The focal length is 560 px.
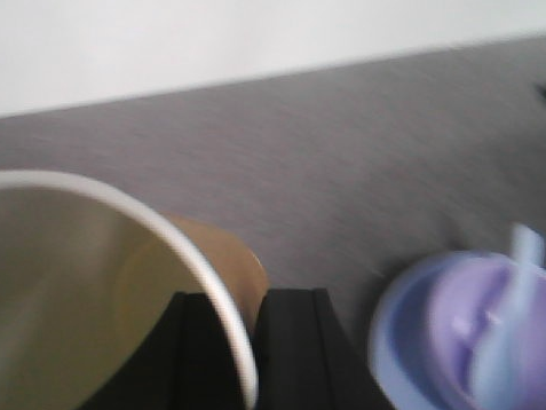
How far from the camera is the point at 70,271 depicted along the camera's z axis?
147mm

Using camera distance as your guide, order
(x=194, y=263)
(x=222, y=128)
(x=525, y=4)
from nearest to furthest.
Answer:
(x=194, y=263) < (x=222, y=128) < (x=525, y=4)

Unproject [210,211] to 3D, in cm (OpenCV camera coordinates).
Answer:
(-5.6, 0.6, 50.1)

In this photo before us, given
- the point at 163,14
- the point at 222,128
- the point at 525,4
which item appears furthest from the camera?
the point at 525,4

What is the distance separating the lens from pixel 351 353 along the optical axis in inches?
3.68

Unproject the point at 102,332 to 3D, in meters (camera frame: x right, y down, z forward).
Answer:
(-0.048, 0.036, 0.160)

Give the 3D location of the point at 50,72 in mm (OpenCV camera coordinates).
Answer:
(-202, -120, 507)

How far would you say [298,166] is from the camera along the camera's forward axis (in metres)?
0.555

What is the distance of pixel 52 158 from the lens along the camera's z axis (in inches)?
19.75

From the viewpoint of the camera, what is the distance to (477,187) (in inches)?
23.12

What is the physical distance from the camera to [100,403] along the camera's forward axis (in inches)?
3.03

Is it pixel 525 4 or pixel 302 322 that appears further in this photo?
pixel 525 4

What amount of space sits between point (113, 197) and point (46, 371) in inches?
2.97

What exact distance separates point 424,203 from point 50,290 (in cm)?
45.9

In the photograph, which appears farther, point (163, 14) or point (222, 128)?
point (222, 128)

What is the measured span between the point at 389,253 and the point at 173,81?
10.89 inches

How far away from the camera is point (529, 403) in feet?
1.438

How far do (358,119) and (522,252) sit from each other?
9.14 inches

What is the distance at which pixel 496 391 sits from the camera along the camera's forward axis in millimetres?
438

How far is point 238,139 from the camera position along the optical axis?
0.561 metres

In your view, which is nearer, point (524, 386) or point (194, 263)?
point (194, 263)

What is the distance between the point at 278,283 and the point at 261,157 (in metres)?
0.141

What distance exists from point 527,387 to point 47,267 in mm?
415
